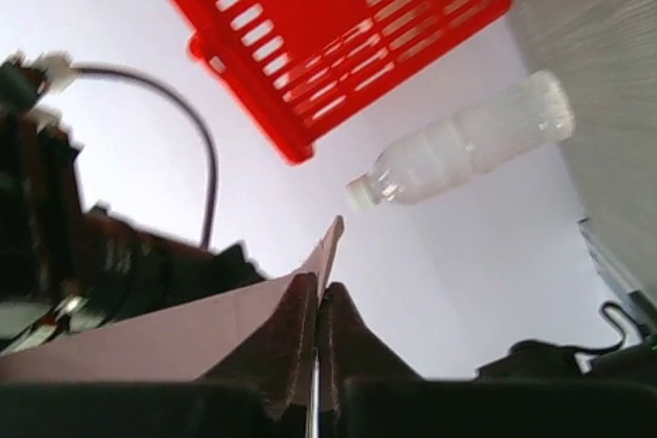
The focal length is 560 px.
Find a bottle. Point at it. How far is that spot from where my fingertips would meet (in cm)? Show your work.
Where the fingertips would meet: pixel (318, 292), depth: about 14.9 cm
Bottle: pixel (468, 147), depth: about 48.9 cm
Ahead = object depth - fingertip depth = 48.9 - 14.9 = 34.0 cm
Right of the fingertips: about 12.7 cm
Down from the fingertips: about -8.7 cm
Straight-line distance = sqrt(ahead^2 + right^2 + down^2) = sqrt(34.0^2 + 12.7^2 + (-8.7)^2) = 37.3 cm
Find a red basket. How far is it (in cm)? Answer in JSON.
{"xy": [341, 14], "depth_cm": 43.1}
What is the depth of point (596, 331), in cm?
73.6
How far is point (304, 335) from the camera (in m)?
0.101
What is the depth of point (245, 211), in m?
0.780
